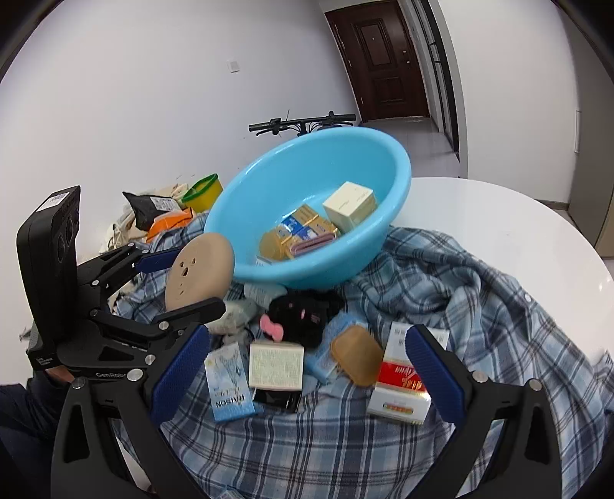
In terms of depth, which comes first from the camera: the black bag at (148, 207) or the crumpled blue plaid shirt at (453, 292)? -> crumpled blue plaid shirt
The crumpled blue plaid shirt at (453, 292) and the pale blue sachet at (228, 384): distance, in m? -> 0.263
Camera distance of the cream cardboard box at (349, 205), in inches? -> 12.7
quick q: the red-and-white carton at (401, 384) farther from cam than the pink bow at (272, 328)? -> No
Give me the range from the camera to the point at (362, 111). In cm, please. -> 346.9
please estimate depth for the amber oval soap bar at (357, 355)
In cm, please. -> 21.1
